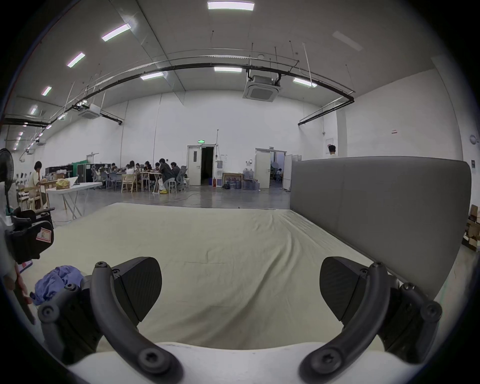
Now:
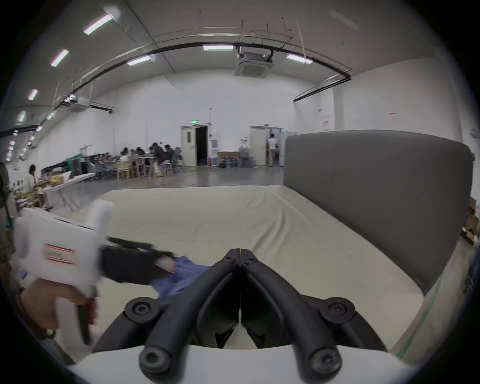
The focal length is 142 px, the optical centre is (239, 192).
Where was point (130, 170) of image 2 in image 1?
[135, 183]
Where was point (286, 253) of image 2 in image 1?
[298, 276]
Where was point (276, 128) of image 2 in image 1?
[280, 151]
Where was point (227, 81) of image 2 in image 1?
[234, 103]
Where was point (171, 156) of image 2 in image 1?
[176, 174]
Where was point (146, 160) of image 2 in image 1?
[151, 176]
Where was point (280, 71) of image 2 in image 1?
[286, 94]
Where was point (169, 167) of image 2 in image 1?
[174, 185]
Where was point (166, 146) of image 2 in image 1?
[172, 164]
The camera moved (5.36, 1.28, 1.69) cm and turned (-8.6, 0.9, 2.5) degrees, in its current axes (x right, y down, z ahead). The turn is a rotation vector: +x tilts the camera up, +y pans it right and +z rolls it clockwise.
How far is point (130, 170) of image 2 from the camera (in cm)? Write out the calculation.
In image 1: (135, 183)
Lens distortion: too large to triangulate
Estimated depth ≈ 448.5 cm
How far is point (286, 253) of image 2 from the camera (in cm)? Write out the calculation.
In image 1: (298, 276)
Lens distortion: too large to triangulate
Estimated depth ≈ 47.6 cm
